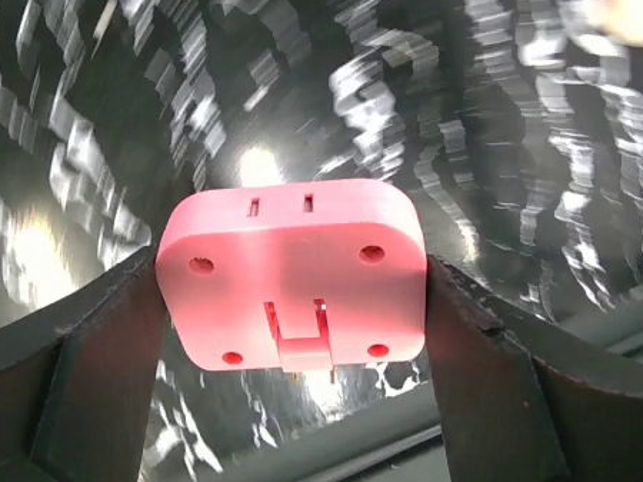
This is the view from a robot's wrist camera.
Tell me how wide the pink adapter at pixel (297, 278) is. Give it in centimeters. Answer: Probably around 6.3 centimeters.
